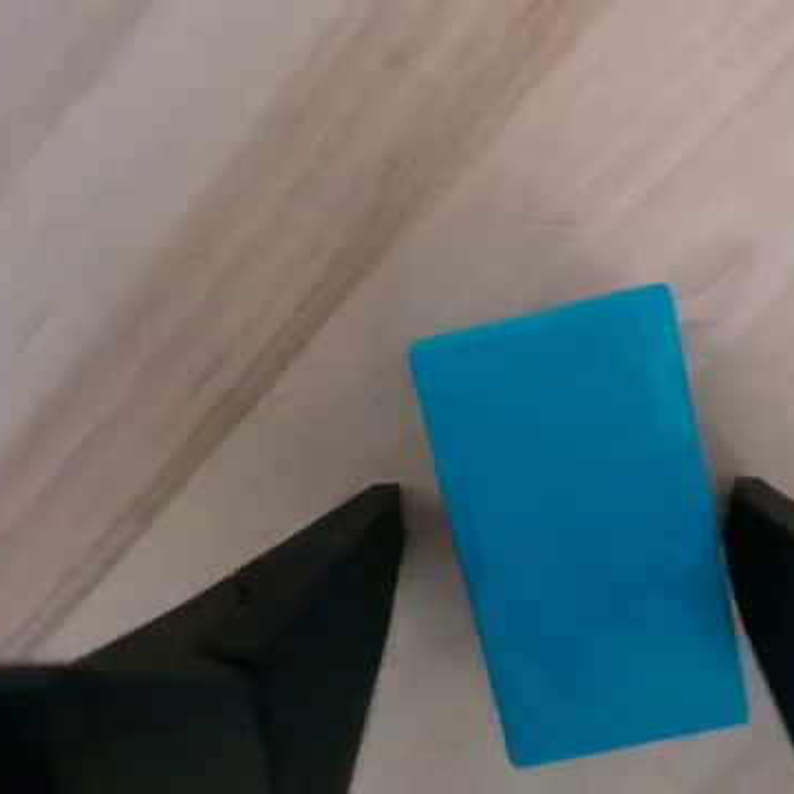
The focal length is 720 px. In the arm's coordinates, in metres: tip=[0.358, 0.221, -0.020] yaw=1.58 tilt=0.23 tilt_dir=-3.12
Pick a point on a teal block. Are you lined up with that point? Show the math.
Teal block: at (570, 519)
Going straight down, the gripper lands at: (571, 513)
Gap right in the image ≈ -0.003 m
Gap up in the image ≈ 0.007 m
Image right, in the arm's axes = (cos(yaw), sin(yaw)) = (cos(1.58), sin(1.58)) = (-0.009, 1.000)
Image up, in the arm's axes = (-sin(yaw), cos(yaw)) = (-1.000, -0.009)
Move = gap right * image right + gap up * image up = -0.003 * (-0.009, 1.000) + 0.007 * (-1.000, -0.009) = (-0.007, -0.003) m
Goal = tip + move = (0.358, 0.221) + (-0.007, -0.003) = (0.351, 0.218) m
Length of the move = sqrt((-0.007)^2 + (-0.003)^2) = 0.008 m
Lined up (within 0.02 m)? 0.008 < 0.02, so yes
